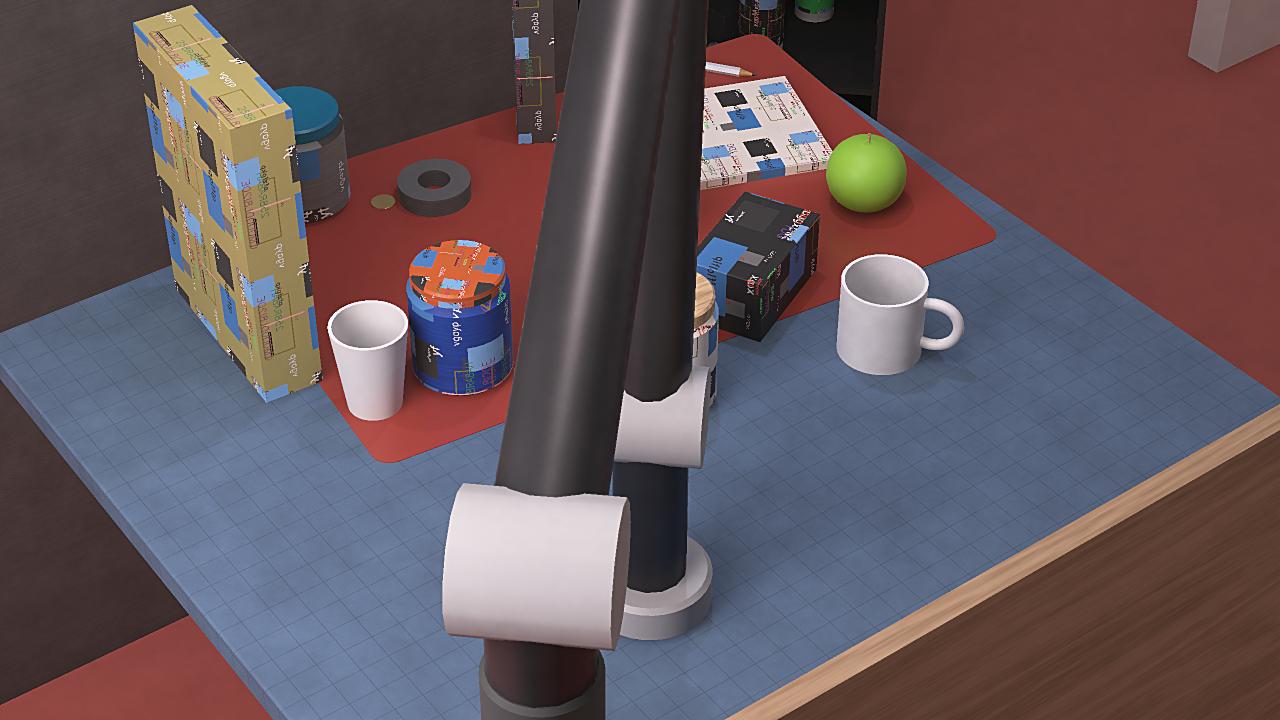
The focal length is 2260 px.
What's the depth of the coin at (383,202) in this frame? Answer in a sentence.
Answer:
The distance between the lens and the coin at (383,202) is 7.2 ft.
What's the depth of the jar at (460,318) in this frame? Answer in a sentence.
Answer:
The distance between the lens and the jar at (460,318) is 6.3 ft.
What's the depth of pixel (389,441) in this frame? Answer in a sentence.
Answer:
The distance between the lens and pixel (389,441) is 6.4 ft.
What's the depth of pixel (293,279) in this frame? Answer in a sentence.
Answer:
The distance between the lens and pixel (293,279) is 6.3 ft.
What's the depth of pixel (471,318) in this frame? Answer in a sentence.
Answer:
The distance between the lens and pixel (471,318) is 6.3 ft.
